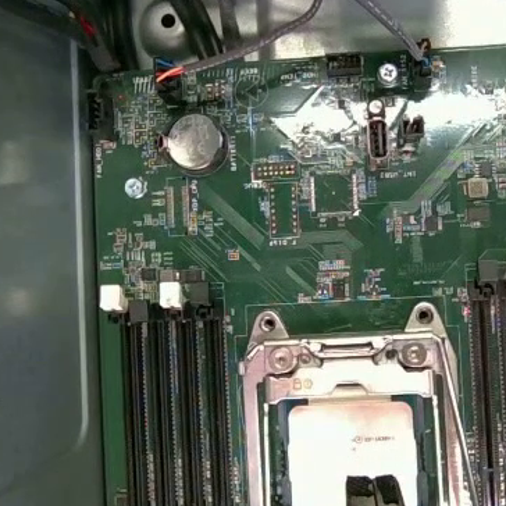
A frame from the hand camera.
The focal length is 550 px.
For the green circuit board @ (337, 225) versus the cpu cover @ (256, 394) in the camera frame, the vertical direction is up.
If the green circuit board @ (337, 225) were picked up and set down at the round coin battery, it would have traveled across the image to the left.
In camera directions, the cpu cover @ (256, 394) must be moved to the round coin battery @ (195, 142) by 0.022 m left, 0.089 m up and 0.000 m forward.
